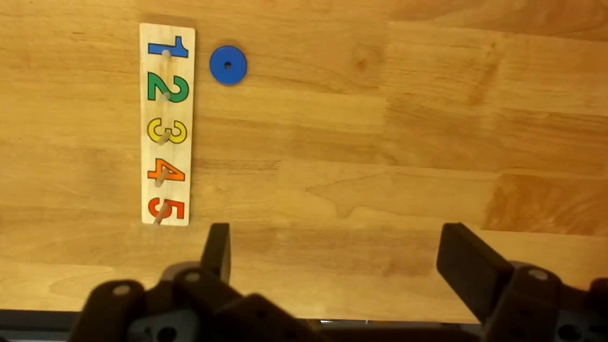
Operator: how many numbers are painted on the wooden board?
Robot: five
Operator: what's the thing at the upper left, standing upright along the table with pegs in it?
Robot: wooden number peg board
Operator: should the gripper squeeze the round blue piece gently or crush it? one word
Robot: gently
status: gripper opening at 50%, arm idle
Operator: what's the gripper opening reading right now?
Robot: 50%
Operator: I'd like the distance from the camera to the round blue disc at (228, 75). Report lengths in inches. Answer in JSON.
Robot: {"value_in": 16.2}
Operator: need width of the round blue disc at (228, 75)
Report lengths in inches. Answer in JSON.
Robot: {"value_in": 1.6}
